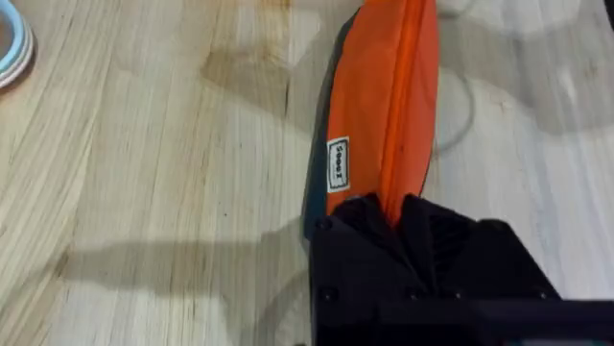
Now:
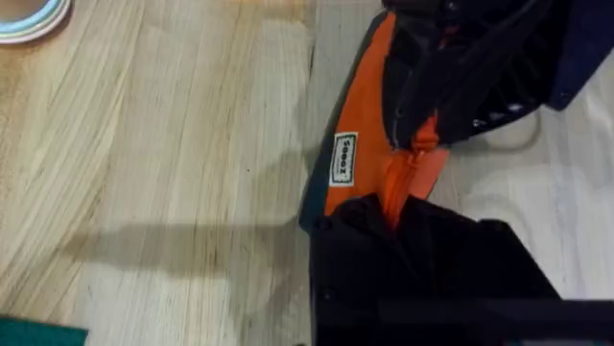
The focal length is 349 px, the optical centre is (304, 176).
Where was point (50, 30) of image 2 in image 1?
[13, 78]
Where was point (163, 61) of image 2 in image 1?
[133, 107]
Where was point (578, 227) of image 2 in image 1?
[557, 252]
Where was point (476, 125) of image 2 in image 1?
moved
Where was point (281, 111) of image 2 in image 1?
[257, 152]
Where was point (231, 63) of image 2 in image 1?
[204, 105]
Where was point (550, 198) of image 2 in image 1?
[529, 225]
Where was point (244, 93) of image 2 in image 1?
[218, 135]
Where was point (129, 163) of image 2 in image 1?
[98, 216]
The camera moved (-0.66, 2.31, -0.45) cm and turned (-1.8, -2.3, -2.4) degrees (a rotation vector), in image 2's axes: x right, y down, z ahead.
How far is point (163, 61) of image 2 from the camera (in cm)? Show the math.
In image 1: (133, 107)
Lens distortion: small
Without the rotation = (133, 107) rotated by (1.8, 2.3, 2.4) degrees = (152, 90)
Disparity in y = 90 - 61 = 29 px
Pixels from centre = 90 - 176 = -86 px
Depth = (focal length · move down - pixels from centre · move ahead) / disparity = (349 · 2.31 - (-86) · (-0.45)) / 29 = (806.19 - 38.7) / 29 = 767.49 / 29 = 26.5 cm
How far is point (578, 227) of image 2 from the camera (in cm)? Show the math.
In image 1: (557, 252)
Lens distortion: small
Without the rotation = (557, 252) rotated by (1.8, 2.3, 2.4) degrees = (574, 254)
Disparity in y = 254 - 227 = 27 px
Pixels from centre = 254 - 176 = 78 px
Depth = (focal length · move down - pixels from centre · move ahead) / disparity = (349 · 2.31 - 78 · (-0.45)) / 27 = (806.19 - (-35.1)) / 27 = 841.29 / 27 = 31.2 cm
